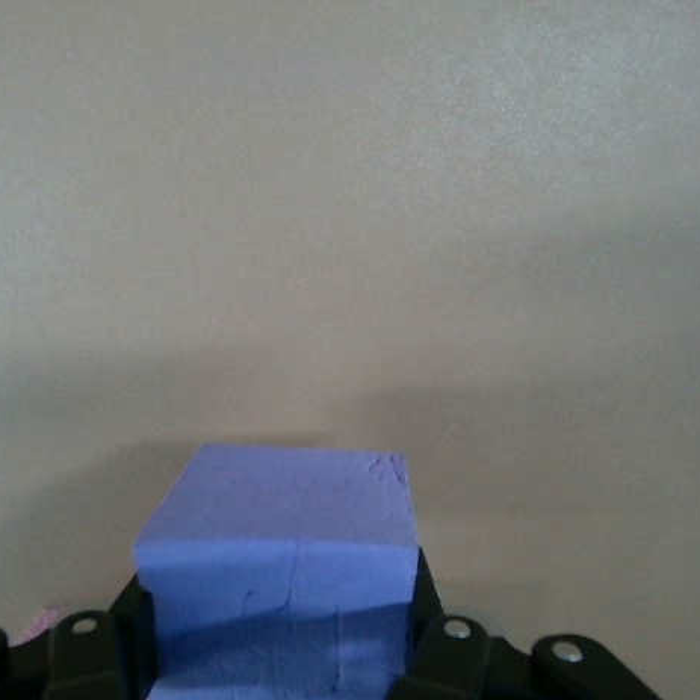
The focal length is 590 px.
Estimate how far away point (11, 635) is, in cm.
27.2
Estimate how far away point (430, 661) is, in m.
0.103
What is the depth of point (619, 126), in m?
0.230
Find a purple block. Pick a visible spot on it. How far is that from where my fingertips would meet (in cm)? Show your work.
Where the fingertips would meet: at (288, 590), depth ~ 16.4 cm
Purple block: at (275, 558), depth ~ 12.7 cm
Forward = object depth - fingertip depth = 12.7 - 16.4 = -3.7 cm
Right of the fingertips ~ 0.0 cm
Down from the fingertips ~ -2.1 cm
Total distance = sqrt(forward**2 + right**2 + down**2) = sqrt((-3.7)**2 + 0.0**2 + (-2.1)**2) = 4.3 cm
